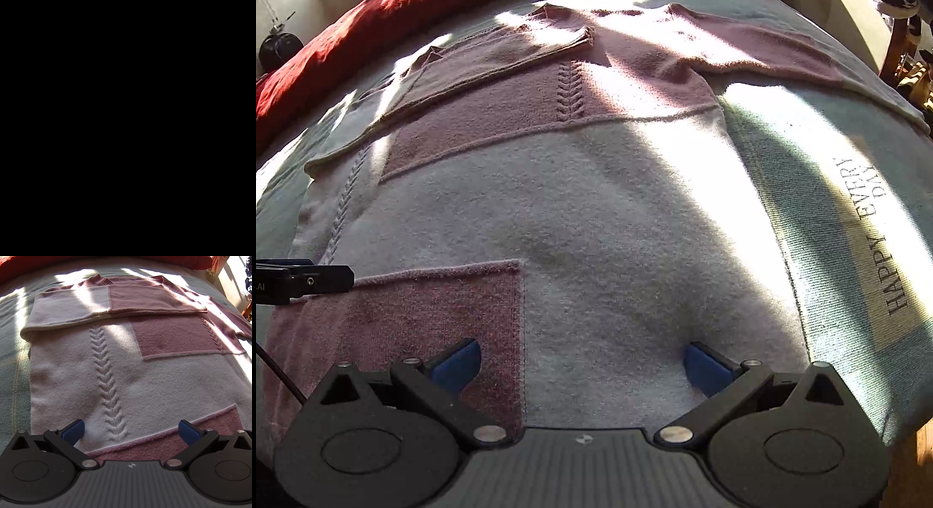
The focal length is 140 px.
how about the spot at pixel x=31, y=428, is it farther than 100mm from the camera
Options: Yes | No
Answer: Yes
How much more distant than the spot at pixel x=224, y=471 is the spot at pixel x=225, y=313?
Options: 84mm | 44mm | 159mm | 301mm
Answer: 301mm
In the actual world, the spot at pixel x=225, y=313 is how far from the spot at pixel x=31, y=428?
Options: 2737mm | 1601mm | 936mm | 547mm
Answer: 547mm
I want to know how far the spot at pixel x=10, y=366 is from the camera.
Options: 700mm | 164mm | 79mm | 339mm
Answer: 164mm
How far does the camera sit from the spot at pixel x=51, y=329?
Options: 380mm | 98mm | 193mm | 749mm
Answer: 193mm
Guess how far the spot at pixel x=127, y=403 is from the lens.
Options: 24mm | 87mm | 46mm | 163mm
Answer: 163mm
